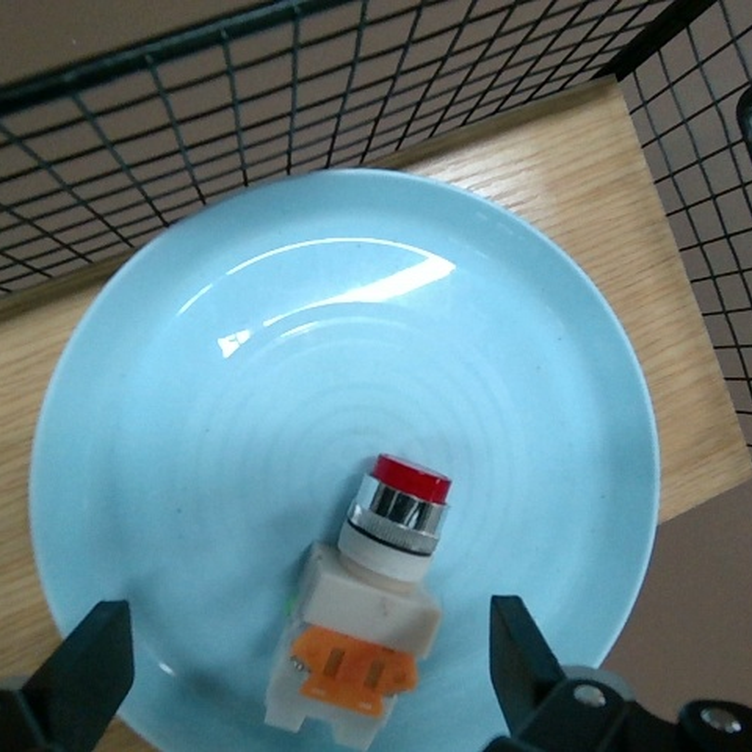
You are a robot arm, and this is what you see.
The remaining forward travel before the fingers are even with the pale blue plate located at x=317, y=345 is 2 centimetres.
With respect to the fingers, the red button located at x=372, y=603 is located on the right.
The range from the camera to the red button located at x=372, y=603 is 16 centimetres.
To be aimed dead at the pale blue plate located at x=317, y=345, I should move in my camera view up.
